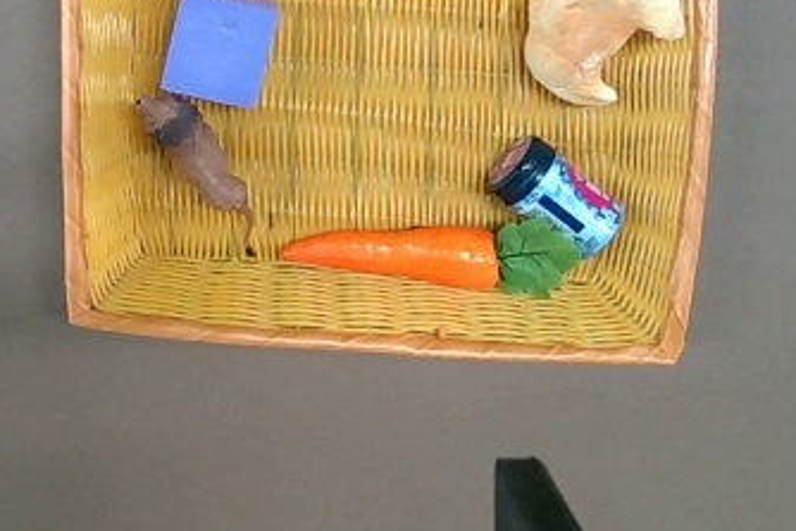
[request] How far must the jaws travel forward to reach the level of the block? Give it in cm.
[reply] about 40.2 centimetres
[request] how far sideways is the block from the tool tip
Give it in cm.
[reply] 2.5 centimetres to the left
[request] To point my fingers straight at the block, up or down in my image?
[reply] up
